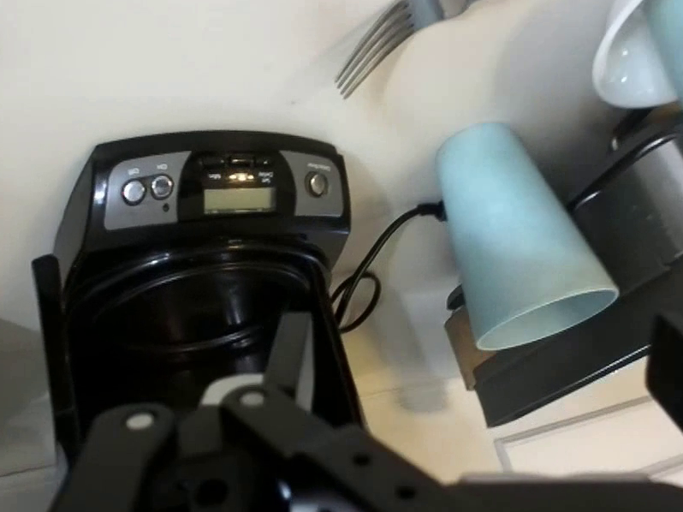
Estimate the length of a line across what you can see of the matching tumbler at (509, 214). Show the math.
True size ≈ 14.4 cm
Endpoints: (477, 126), (553, 335)
Size in the image = √((553 − 477)² + (335 − 126)²) = 222 px
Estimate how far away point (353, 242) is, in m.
0.489
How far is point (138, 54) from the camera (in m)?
0.266
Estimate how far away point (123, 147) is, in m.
0.305
